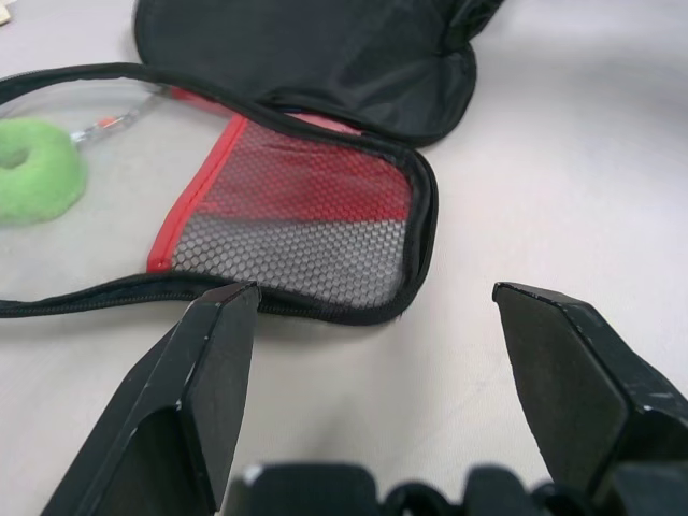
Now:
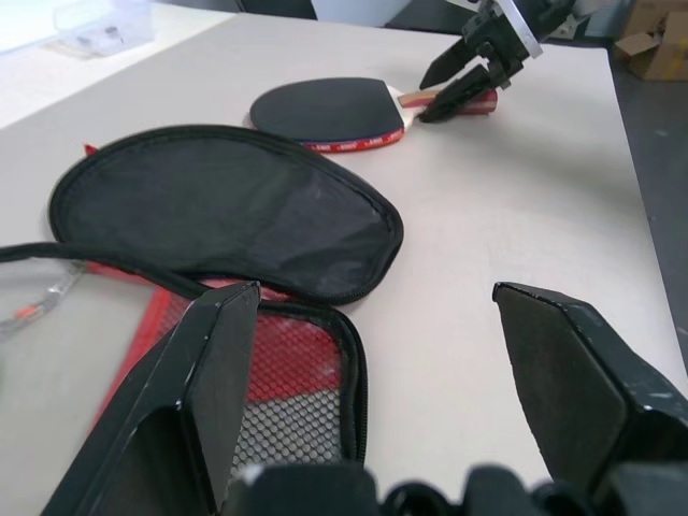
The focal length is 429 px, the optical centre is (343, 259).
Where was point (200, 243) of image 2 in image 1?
[279, 78]
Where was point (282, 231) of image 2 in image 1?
[363, 74]
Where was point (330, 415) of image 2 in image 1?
[395, 241]
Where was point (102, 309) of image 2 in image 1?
[182, 130]
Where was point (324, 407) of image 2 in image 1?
[389, 234]
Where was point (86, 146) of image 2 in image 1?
out of view
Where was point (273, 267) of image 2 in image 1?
[351, 105]
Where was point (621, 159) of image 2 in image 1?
out of view
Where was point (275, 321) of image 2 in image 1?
[348, 154]
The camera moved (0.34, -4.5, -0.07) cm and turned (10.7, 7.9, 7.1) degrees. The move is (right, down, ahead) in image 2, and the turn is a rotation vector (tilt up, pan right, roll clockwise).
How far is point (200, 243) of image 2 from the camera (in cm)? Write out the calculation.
Same point in image 1: (279, 78)
Lens distortion: small
With the camera's turn undone = (279, 78) rotated by (-10.7, -7.9, -7.1) degrees = (206, 175)
Disparity in y = 175 - 243 = -68 px
Pixels from centre = 175 - 259 = -84 px
Depth = (focal length * move down - pixels from centre * move ahead) / disparity = (429 * (-4.5) - (-84) * (-0.07)) / (-68) = (-1930.5 - 5.88) / (-68) = -1936.38 / (-68) = 28.5 cm
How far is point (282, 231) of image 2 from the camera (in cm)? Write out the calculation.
Same point in image 1: (363, 74)
Lens distortion: small
With the camera's turn undone = (363, 74) rotated by (-10.7, -7.9, -7.1) degrees = (287, 165)
Disparity in y = 165 - 231 = -66 px
Pixels from centre = 165 - 259 = -94 px
Depth = (focal length * move down - pixels from centre * move ahead) / disparity = (429 * (-4.5) - (-94) * (-0.07)) / (-66) = (-1930.5 - 6.58) / (-66) = -1937.08 / (-66) = 29.3 cm
